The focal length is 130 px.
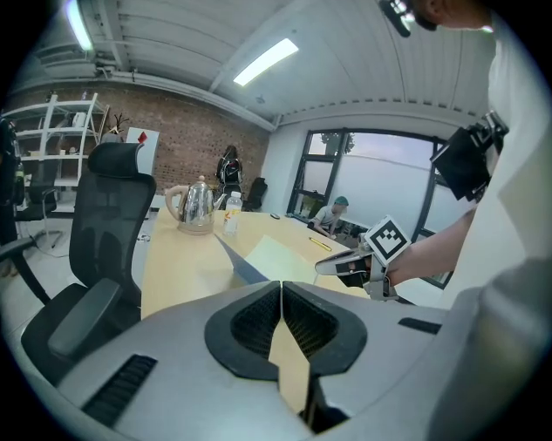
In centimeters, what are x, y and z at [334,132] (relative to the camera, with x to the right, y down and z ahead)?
(125.8, -191.6, 238.3)

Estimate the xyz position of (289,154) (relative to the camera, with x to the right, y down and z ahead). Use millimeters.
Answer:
(318, -1617, 3014)

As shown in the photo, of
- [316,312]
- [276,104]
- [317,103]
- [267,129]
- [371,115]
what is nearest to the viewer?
[316,312]

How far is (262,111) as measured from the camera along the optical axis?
2.81 m

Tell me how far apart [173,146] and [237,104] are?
1.75 m

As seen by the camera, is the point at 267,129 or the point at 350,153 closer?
the point at 350,153

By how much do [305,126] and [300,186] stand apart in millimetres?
1506

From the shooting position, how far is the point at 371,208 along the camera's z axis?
6.565 feet

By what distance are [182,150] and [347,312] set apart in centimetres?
337.7

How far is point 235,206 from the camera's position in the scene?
0.54 metres

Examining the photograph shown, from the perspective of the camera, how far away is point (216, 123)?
2466 mm

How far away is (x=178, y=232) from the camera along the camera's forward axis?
1.539 feet

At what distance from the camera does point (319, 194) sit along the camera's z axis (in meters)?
2.75

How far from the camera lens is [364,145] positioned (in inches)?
78.31

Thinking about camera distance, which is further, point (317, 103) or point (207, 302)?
point (317, 103)

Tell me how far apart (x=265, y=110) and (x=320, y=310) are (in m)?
3.96

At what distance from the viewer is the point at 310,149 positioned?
2.86 m
